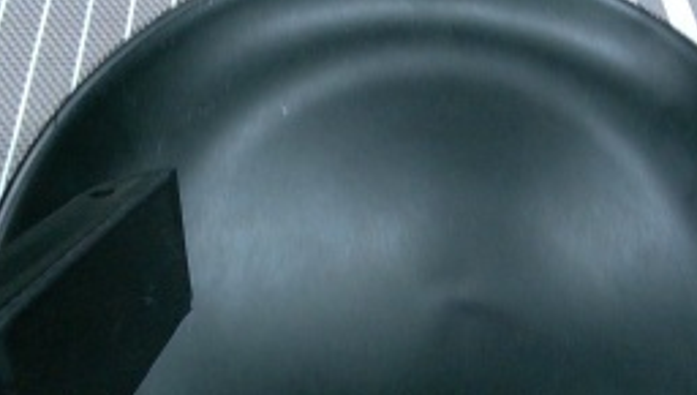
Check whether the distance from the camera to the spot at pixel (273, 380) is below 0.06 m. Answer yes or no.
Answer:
No.
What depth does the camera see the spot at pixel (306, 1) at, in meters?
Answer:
Roughly 0.178 m.
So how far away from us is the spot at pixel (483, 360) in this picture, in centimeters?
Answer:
Roughly 15.2 cm.
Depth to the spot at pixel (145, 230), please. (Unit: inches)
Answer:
Roughly 3.2 in.
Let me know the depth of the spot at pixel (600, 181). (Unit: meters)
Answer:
Roughly 0.170 m.
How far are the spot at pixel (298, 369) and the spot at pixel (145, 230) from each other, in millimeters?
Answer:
Roughly 79 mm.
